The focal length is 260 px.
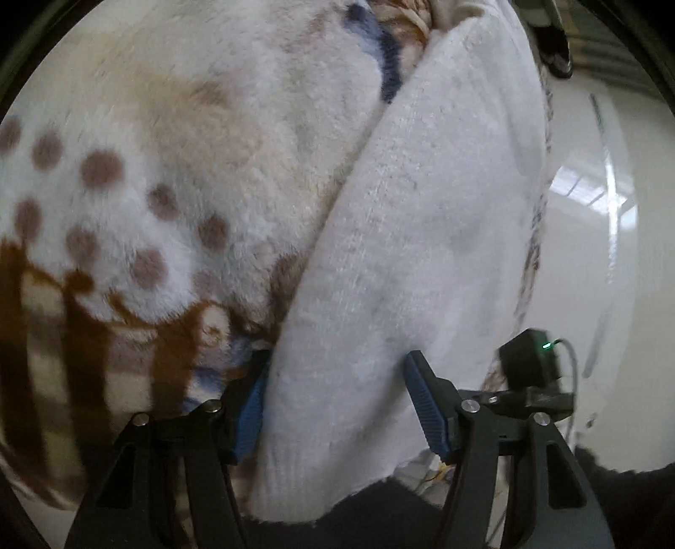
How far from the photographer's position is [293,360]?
0.342 feet

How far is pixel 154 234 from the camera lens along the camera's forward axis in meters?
0.07

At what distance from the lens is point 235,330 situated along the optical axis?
98 millimetres

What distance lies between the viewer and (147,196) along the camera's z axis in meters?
0.06

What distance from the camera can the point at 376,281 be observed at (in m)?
0.11

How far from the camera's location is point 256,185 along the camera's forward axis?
0.278 feet

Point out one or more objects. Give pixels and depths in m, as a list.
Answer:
- spotted fleece (169, 169): 0.066 m
- white sleeve (401, 254): 0.118 m

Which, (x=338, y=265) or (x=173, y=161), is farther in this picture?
(x=338, y=265)

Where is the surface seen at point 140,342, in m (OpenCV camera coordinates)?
(-0.069, 0.020, 0.071)

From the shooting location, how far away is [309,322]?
105 mm

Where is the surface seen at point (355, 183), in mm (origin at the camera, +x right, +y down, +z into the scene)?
(9, -42, 99)

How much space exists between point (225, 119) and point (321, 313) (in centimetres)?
8.5

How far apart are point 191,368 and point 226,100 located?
102 mm

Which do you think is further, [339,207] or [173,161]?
[339,207]

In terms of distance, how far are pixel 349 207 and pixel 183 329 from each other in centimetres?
8.0

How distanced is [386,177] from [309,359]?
0.09 metres

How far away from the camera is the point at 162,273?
0.07 m
